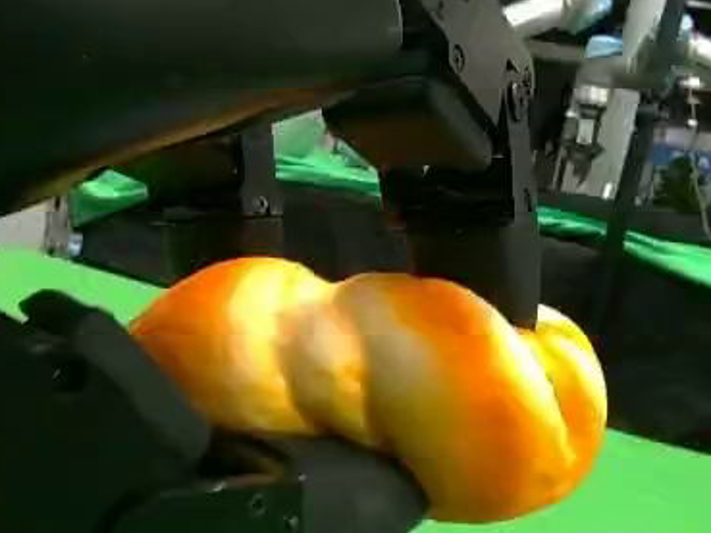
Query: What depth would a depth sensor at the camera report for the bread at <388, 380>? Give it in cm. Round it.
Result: 12cm.
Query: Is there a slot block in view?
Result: No.
